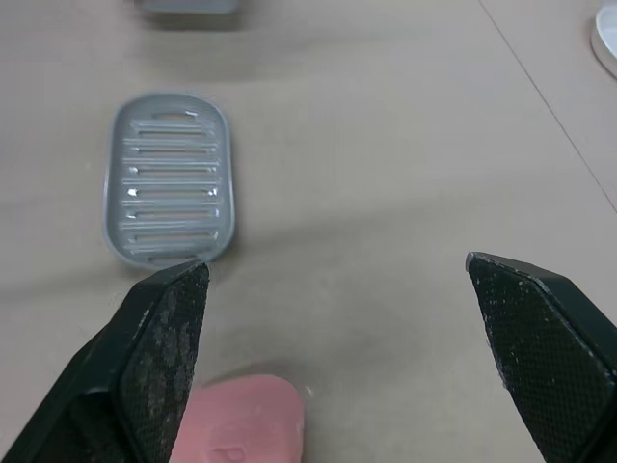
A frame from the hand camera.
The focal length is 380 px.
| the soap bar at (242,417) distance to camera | 114 millimetres. |
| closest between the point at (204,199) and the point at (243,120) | The point at (204,199). |
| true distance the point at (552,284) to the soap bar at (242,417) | 92 millimetres. |
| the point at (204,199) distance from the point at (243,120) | 56 millimetres. |
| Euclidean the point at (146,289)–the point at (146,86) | 171 millimetres. |
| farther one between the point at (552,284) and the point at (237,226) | The point at (237,226). |
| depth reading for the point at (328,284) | 171 millimetres. |
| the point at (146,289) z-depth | 71 millimetres. |
